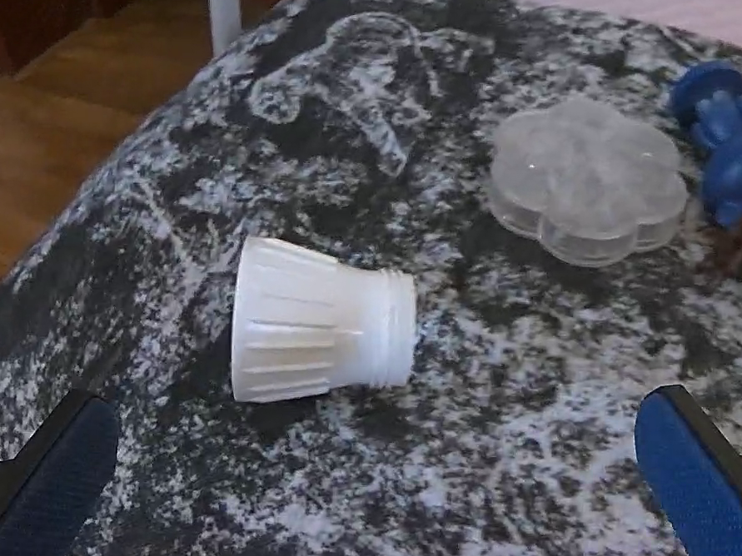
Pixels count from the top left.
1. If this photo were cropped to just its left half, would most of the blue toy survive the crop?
no
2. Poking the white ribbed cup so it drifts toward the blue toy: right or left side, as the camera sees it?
left
